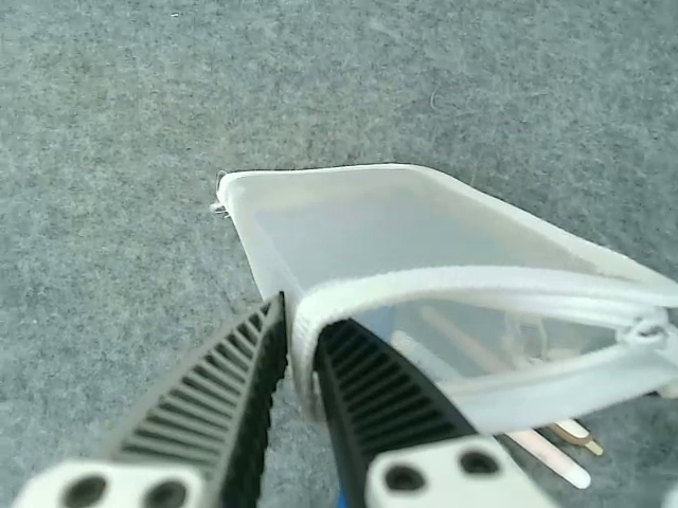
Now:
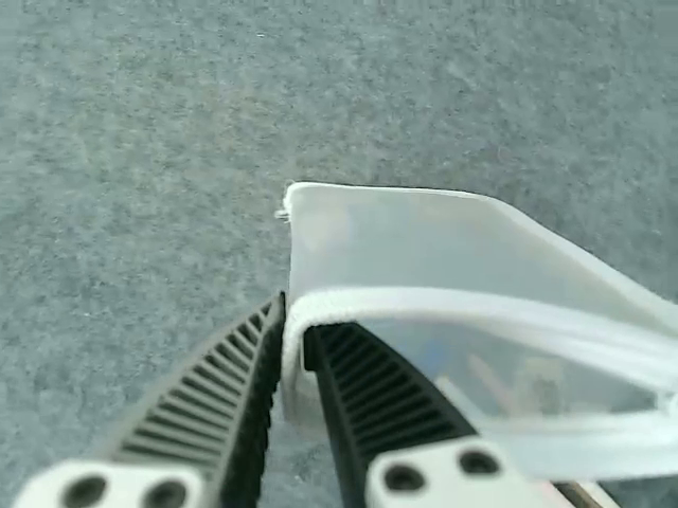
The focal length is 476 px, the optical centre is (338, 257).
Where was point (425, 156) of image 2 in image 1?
[358, 115]
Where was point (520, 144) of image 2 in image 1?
[452, 91]
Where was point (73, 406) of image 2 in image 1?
[35, 413]
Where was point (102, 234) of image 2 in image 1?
[40, 239]
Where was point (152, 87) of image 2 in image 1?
[70, 83]
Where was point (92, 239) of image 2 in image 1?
[31, 246]
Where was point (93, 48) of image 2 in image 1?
[6, 52]
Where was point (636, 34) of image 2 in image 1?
out of view
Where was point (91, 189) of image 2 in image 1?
[22, 196]
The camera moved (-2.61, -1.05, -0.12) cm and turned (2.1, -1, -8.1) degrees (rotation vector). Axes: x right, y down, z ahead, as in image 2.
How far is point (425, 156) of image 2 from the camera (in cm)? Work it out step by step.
In image 1: (358, 115)
Lens distortion: small
With the camera's turn undone = (358, 115) rotated by (-2.1, 1, 8.1) degrees = (384, 138)
Parallax in x = 384 - 425 = -41 px
Pixels from centre = 384 - 338 = 46 px
Depth = (focal length * move right - pixels from centre * move ahead) / parallax = (476 * (-2.61) - 46 * (-0.12)) / (-41) = (-1242.36 - (-5.52)) / (-41) = -1236.84 / (-41) = 30.2 cm
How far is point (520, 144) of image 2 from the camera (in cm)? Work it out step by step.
In image 1: (452, 91)
Lens distortion: small
With the camera's turn undone = (452, 91) rotated by (-2.1, 1, 8.1) degrees = (480, 128)
Parallax in x = 480 - 520 = -40 px
Pixels from centre = 480 - 338 = 142 px
Depth = (focal length * move right - pixels from centre * move ahead) / parallax = (476 * (-2.61) - 142 * (-0.12)) / (-40) = (-1242.36 - (-17.04)) / (-40) = -1225.32 / (-40) = 30.6 cm
